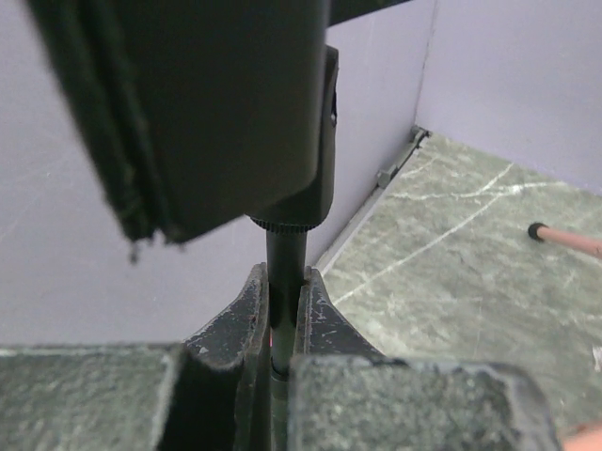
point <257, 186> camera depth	6.7 cm.
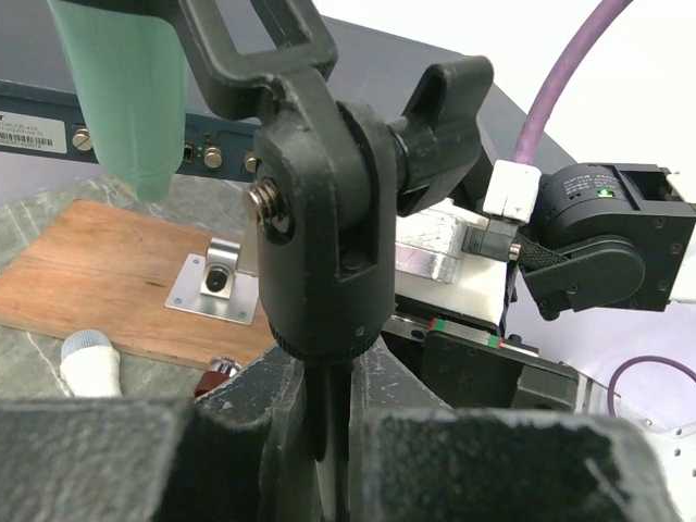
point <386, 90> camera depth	38.2 cm.
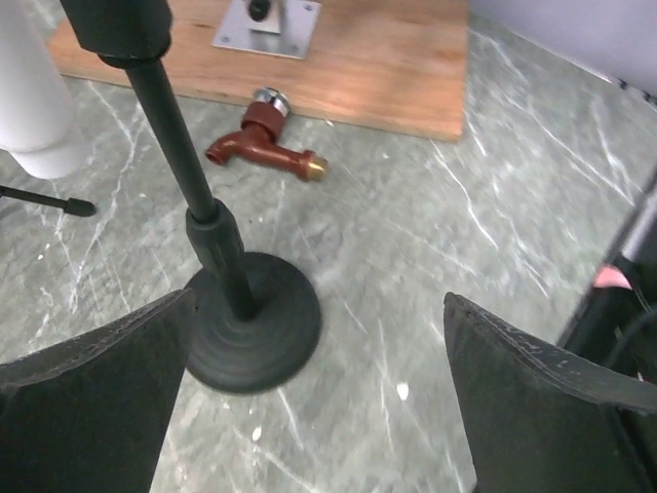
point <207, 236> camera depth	21.3 cm.
